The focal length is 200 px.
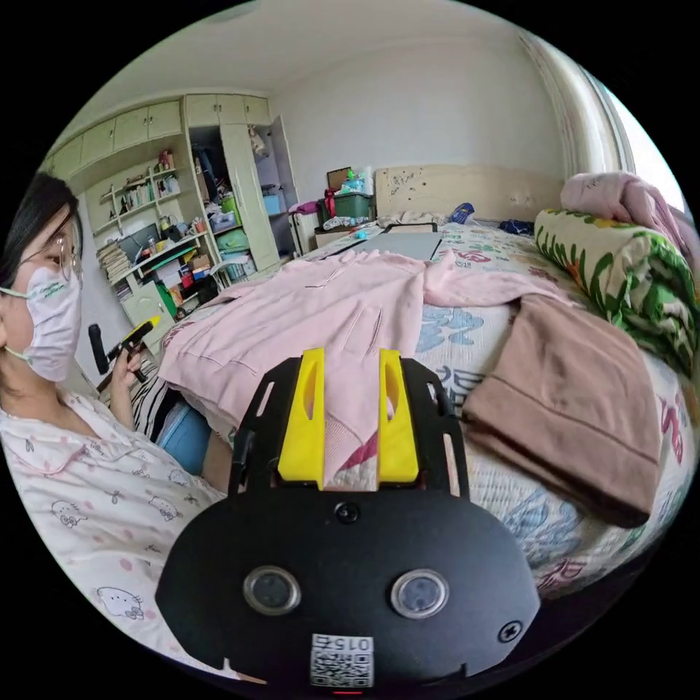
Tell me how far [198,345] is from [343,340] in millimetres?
416

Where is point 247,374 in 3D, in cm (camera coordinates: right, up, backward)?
(-19.8, -3.9, -37.7)

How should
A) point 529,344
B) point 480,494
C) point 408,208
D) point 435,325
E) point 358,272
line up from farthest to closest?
point 408,208
point 358,272
point 435,325
point 529,344
point 480,494

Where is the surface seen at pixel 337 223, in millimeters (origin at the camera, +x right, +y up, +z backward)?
(-131, 1624, -2255)

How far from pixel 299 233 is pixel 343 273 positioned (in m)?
2.543

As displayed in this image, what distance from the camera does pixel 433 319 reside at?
46.2cm

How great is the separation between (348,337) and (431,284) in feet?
1.102

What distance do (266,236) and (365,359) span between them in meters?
3.449

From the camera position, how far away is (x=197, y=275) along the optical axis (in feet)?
7.351

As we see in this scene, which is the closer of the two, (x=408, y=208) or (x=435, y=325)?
(x=435, y=325)

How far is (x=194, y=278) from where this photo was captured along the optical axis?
239.7 cm

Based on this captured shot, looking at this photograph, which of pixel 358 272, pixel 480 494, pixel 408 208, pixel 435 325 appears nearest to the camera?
pixel 480 494

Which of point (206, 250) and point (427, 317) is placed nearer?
point (427, 317)

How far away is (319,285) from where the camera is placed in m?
0.670

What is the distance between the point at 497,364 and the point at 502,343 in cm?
11.6

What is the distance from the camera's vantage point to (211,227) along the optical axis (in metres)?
2.138

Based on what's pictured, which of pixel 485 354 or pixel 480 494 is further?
pixel 485 354

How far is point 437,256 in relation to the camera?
83.9 cm

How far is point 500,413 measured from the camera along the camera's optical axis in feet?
0.742

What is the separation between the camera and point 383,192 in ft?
7.156

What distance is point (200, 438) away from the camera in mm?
727

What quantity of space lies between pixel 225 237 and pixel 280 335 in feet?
10.025

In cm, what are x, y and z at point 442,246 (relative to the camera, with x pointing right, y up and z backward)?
(53.2, 60.6, -99.7)
